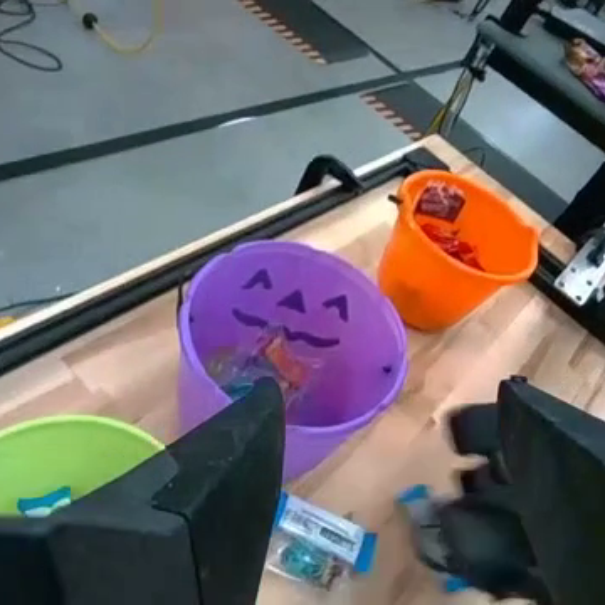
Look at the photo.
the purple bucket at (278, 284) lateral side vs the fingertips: left
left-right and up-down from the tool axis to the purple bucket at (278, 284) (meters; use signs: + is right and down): -0.07, 0.09
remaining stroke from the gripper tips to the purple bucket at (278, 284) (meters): 0.37
